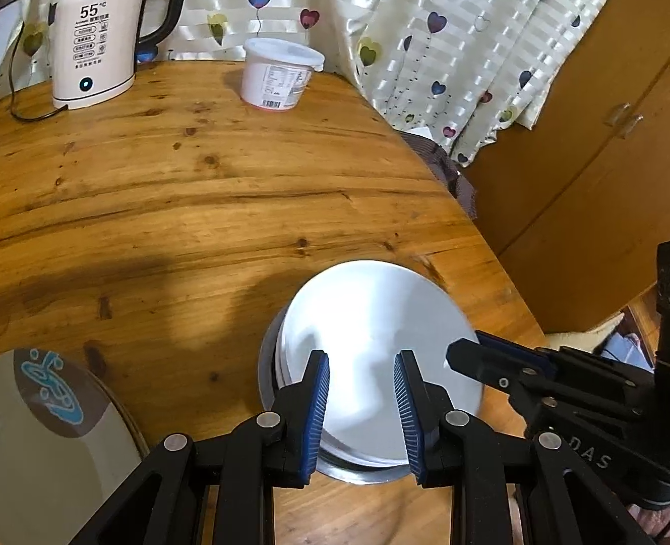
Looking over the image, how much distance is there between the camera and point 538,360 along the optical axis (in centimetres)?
14.0

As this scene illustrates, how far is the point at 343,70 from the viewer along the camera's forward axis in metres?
0.57

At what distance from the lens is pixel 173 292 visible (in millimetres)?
204

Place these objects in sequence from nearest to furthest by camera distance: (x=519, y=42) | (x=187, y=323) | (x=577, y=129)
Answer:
(x=187, y=323) → (x=519, y=42) → (x=577, y=129)

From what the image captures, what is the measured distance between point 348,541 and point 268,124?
1.443 feet

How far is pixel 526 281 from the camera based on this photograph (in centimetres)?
91.4

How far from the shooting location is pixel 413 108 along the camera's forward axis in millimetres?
852

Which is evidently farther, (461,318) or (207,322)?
(207,322)

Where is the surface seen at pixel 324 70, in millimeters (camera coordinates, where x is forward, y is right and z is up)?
(589, -32, 450)

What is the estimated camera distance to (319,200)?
1.031 ft

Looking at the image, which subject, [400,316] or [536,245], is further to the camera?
[536,245]

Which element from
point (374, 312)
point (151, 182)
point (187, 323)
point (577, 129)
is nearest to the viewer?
point (374, 312)

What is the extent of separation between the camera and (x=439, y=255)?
0.33 meters

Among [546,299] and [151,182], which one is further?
[546,299]

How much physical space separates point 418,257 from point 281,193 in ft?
0.51

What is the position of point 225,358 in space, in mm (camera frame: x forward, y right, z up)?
(192, -74, -56)

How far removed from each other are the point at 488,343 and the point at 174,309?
0.21 metres

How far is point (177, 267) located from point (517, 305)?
367 millimetres

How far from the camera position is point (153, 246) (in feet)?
0.71

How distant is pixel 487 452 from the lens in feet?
0.20

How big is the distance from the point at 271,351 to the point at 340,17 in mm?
601

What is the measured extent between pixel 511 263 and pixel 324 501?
40.34 inches

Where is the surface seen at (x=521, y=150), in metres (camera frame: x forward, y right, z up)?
(0.827, 0.600, 0.407)
